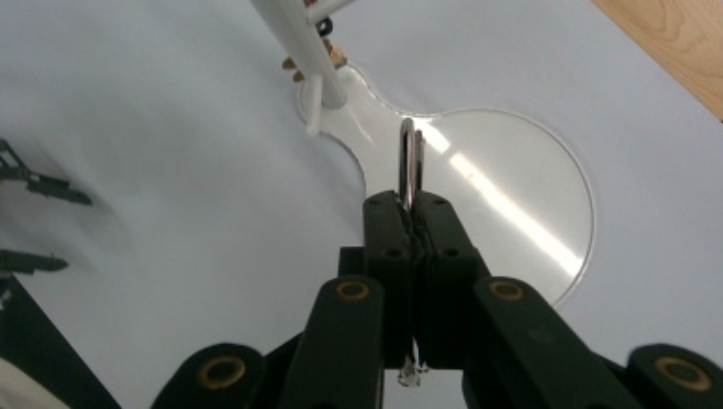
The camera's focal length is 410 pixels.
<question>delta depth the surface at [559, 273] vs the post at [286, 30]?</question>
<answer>approx. 109 mm</answer>
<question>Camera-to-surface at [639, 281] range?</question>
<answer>approx. 296 mm</answer>
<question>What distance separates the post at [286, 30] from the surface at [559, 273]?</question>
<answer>approx. 246 mm</answer>
